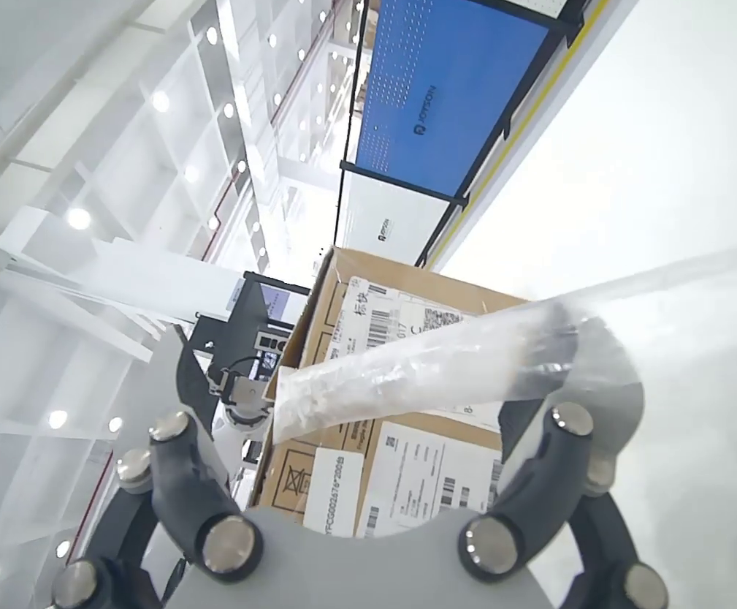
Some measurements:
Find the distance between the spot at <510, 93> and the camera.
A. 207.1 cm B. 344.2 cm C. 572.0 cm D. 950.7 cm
A
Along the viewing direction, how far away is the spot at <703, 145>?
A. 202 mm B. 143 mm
B
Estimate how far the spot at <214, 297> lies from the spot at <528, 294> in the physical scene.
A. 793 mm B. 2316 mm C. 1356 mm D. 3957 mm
D
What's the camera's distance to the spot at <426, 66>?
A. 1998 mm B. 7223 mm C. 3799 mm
A
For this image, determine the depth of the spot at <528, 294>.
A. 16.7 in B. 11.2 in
B
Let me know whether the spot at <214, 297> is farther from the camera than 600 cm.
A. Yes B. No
B
